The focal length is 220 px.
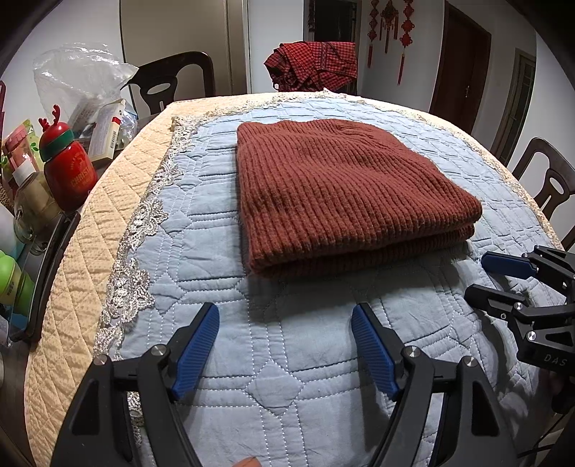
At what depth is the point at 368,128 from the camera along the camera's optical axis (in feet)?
0.674

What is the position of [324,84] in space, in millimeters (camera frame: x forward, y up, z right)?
(875, 814, 203)

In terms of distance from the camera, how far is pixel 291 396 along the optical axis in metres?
0.089

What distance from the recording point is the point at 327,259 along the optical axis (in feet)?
0.409

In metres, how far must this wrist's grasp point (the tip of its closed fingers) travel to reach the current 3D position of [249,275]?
0.027

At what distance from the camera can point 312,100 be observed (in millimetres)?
410

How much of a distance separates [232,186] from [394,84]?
293.5cm

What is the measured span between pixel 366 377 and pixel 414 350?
0.037 m

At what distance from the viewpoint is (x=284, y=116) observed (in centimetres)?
32.3

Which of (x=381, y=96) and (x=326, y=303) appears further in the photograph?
(x=381, y=96)

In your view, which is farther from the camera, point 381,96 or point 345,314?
point 381,96

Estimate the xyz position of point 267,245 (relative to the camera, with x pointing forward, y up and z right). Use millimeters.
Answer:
(110, 1, -8)

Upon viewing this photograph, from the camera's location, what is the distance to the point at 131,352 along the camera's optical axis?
3.72 inches

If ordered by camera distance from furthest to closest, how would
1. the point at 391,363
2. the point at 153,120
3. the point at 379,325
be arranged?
1. the point at 153,120
2. the point at 379,325
3. the point at 391,363

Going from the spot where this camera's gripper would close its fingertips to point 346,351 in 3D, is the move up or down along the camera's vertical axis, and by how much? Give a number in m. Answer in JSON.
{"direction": "down", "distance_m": 0.020}

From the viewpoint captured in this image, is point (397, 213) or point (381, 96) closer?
point (397, 213)

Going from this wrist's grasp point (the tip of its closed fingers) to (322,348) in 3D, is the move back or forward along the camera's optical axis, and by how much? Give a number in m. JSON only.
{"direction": "back", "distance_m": 0.026}

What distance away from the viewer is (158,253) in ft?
0.458

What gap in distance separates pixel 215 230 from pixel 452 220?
0.548ft

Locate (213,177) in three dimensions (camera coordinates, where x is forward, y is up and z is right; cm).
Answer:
(20.2, 6.8, -6.9)

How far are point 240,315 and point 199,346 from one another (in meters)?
0.034

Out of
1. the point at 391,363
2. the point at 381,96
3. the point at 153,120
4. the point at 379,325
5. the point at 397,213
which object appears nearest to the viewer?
the point at 391,363

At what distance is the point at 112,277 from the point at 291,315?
13.0cm

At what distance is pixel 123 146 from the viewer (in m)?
0.307

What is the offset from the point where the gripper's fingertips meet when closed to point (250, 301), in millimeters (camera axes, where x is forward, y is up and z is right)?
(-9, 4, -19)

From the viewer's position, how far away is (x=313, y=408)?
85 millimetres

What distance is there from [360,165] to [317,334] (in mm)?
120
